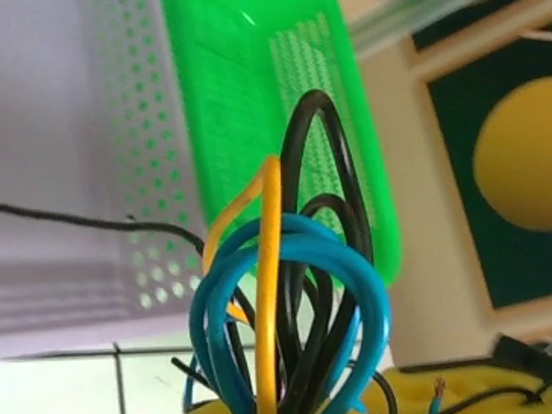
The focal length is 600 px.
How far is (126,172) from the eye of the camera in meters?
0.419

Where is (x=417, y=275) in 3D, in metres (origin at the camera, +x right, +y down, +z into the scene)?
(0.178, 0.086, 0.757)

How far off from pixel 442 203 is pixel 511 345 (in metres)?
0.583

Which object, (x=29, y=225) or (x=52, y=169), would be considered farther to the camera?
(x=52, y=169)

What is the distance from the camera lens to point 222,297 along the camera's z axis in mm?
74

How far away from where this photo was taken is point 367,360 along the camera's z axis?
0.074 metres

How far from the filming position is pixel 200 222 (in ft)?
1.250

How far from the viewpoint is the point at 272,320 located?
0.070m

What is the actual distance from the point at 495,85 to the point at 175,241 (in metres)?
0.514

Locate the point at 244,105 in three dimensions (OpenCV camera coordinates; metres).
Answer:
(-0.032, -0.104, 0.615)

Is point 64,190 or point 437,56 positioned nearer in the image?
point 64,190

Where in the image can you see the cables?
(269, 302)

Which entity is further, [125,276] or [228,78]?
[228,78]

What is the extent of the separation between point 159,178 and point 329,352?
33.7cm

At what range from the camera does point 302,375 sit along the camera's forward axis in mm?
75

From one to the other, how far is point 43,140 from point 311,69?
13.02 inches

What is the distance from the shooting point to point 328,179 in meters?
0.618

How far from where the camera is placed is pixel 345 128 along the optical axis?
0.617 m
